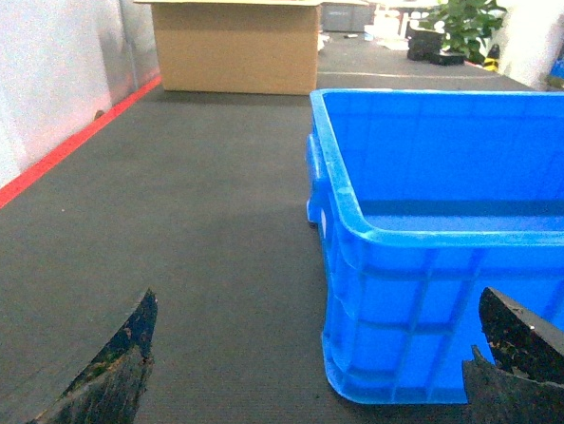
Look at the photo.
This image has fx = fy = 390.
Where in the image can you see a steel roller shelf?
not visible

How much is the distance from the dark grey floor mat near (193, 227) to the spot at (535, 215)? Give it in centimetres. No need to be exact. Write numbers in words.
forty-eight centimetres

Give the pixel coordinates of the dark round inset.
not found

